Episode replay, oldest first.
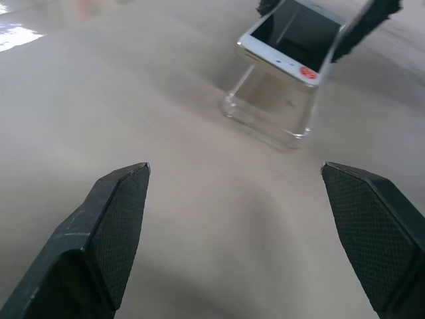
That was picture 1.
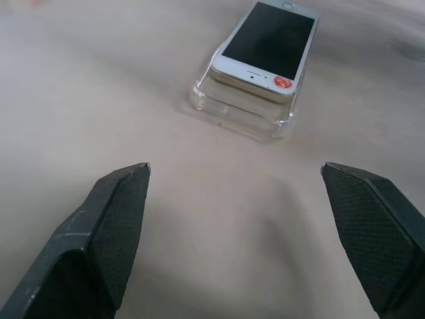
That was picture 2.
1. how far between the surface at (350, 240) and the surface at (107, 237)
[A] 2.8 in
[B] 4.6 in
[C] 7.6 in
A
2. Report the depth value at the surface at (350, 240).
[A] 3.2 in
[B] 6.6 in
A
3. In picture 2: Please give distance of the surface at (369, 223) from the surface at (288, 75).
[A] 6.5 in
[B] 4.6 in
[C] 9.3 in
B
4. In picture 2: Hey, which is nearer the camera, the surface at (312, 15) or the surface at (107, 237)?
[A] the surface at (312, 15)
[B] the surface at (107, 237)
B
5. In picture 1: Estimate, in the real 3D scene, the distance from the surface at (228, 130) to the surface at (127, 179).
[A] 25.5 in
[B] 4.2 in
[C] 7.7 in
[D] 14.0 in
B
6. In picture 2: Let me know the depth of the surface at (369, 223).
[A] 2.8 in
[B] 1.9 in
A
